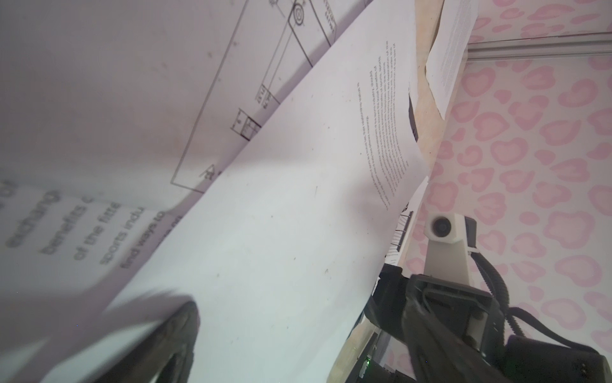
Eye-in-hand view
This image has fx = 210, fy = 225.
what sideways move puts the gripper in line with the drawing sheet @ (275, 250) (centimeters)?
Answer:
1.2 cm left, approximately.
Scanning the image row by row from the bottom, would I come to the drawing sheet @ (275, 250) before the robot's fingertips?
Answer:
No.
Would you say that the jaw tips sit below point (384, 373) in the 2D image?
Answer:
No.
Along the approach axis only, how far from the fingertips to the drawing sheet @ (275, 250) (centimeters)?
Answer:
Around 3.3 cm forward.
